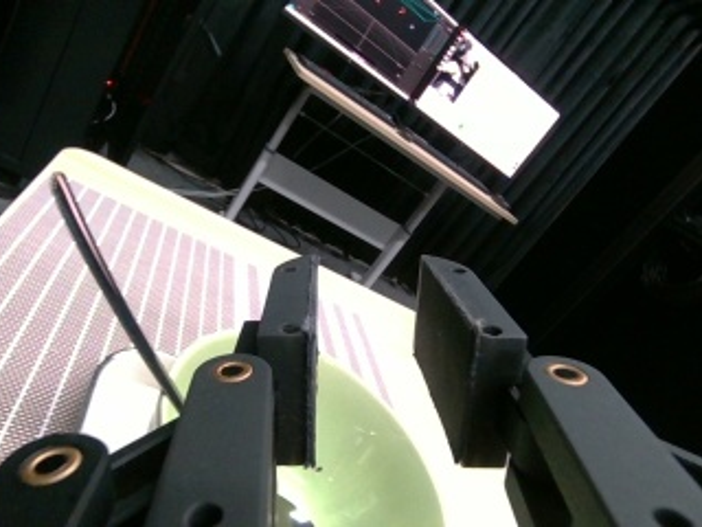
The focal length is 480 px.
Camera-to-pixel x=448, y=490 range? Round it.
33 cm
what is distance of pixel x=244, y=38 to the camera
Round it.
204 cm
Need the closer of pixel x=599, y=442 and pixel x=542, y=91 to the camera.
pixel x=599, y=442
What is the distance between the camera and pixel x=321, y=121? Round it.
215 cm
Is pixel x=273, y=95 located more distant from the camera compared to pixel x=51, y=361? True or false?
true
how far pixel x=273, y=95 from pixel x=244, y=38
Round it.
26 cm
